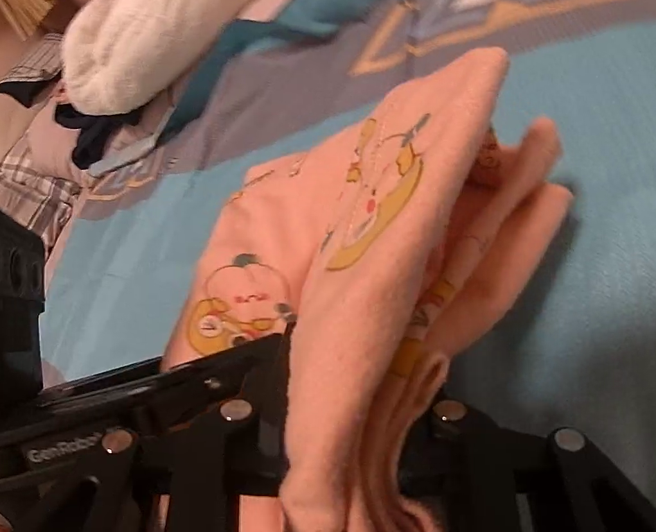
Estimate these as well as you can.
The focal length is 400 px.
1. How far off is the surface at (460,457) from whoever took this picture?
That's 0.069 m.
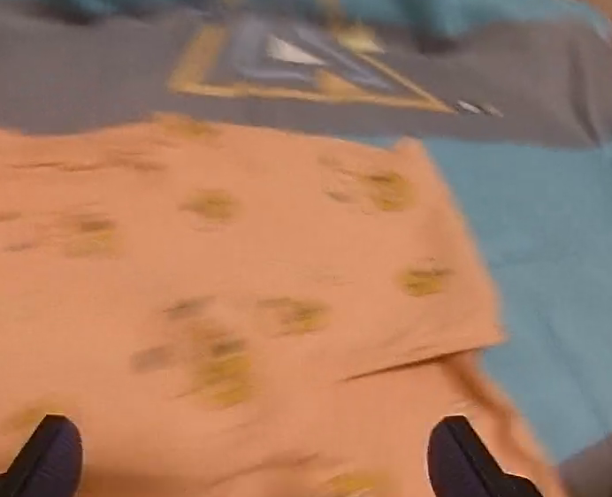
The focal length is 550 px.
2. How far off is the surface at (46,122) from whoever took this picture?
That's 0.299 m.
